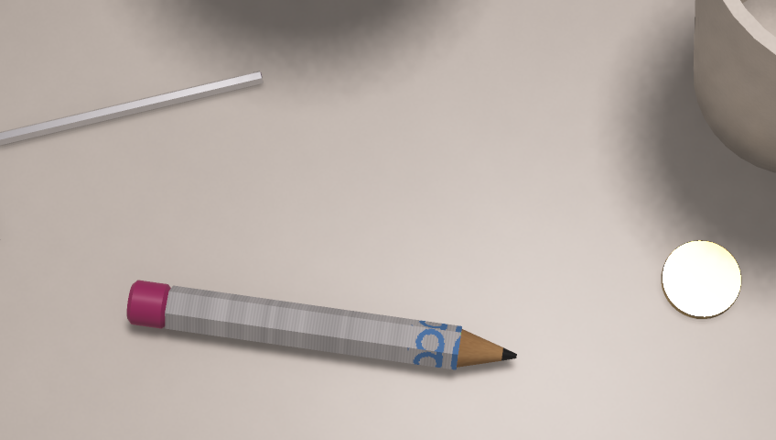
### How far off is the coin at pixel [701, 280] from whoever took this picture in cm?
49.6 centimetres or so.

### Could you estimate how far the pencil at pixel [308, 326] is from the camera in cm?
That's 48.5 centimetres.

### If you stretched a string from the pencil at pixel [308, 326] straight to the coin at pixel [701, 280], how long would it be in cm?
Best guess: 9.4 centimetres.

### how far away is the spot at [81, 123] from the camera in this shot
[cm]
I'd estimate 50.8 centimetres.

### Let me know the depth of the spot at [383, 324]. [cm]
48.5 centimetres.

